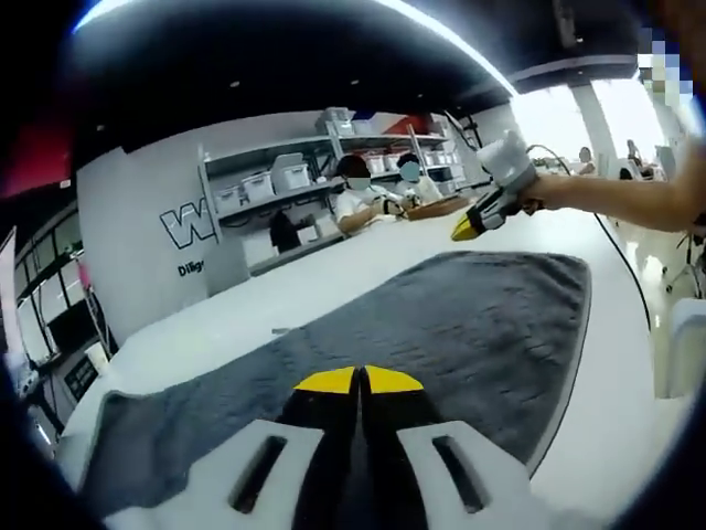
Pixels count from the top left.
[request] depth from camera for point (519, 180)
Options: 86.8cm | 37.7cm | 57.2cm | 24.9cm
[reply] 24.9cm
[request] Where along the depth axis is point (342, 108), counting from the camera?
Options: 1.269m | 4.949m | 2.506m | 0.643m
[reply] 2.506m
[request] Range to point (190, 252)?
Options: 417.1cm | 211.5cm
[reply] 211.5cm
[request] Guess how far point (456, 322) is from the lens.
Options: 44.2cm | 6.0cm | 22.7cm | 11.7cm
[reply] 22.7cm
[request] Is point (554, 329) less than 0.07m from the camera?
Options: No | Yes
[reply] No
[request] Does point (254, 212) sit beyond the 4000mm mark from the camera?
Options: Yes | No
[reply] No
